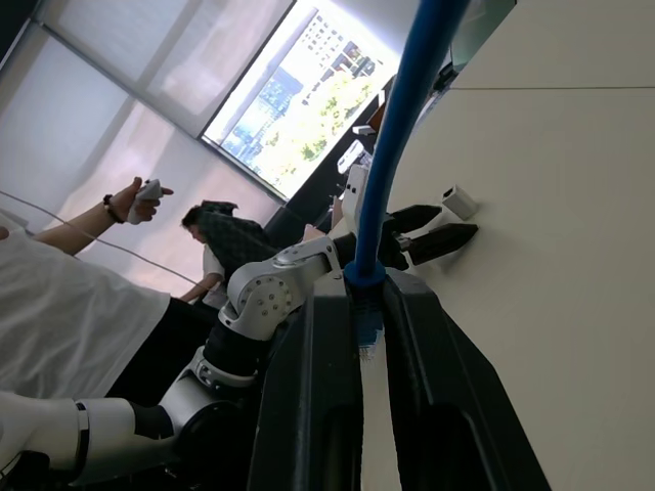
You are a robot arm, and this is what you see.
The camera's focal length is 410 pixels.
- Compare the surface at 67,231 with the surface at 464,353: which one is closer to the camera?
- the surface at 464,353
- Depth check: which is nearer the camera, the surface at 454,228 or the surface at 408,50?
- the surface at 408,50
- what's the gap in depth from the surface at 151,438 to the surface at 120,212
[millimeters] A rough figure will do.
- 644 mm
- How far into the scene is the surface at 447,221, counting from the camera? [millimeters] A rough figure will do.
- 441 mm
